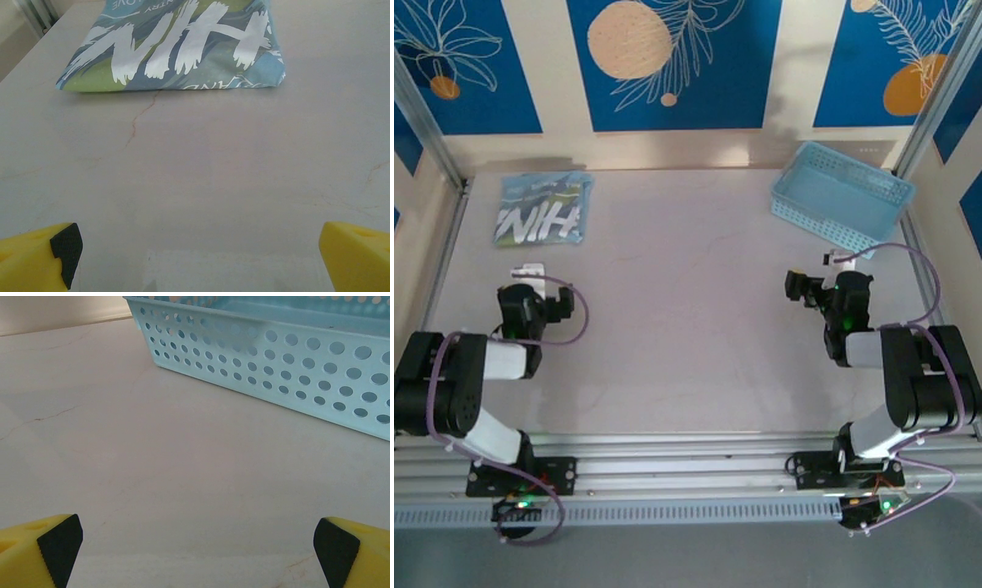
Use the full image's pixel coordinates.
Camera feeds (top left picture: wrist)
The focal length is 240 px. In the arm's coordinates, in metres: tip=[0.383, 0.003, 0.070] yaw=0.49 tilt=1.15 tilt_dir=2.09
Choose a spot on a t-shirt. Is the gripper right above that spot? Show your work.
T-shirt: pixel (176, 46)
Where the gripper would land: (206, 269)
Gap right in the picture ≈ -0.019 m
Gap up in the picture ≈ 0.171 m
Picture right, in the arm's axes = (cos(yaw), sin(yaw)) = (cos(0.49), sin(0.49)) = (0.882, 0.471)
Picture up, in the arm's axes = (-sin(yaw), cos(yaw)) = (-0.471, 0.882)
Move = gap right * picture right + gap up * picture up = -0.019 * (0.882, 0.471) + 0.171 * (-0.471, 0.882) = (-0.097, 0.142) m
Target = tip + move = (0.383, 0.003) + (-0.097, 0.142) = (0.286, 0.145) m
Distance to move = sqrt((-0.097)^2 + 0.142^2) = 0.172 m
Lined up (within 0.02 m)? 0.172 >= 0.02, so no
